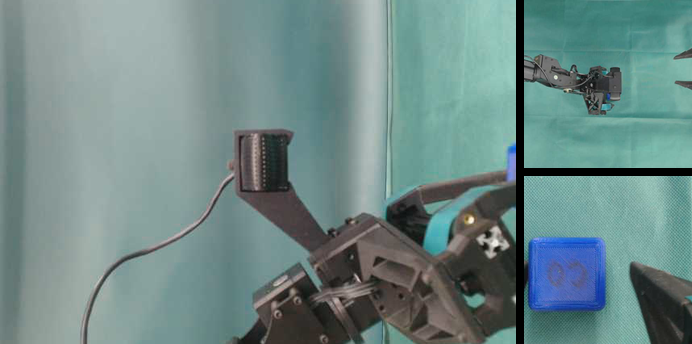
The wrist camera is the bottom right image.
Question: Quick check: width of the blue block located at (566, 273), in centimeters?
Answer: Around 3.8 cm, I'd say.

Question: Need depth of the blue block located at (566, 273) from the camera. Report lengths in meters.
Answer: Close to 0.140 m.

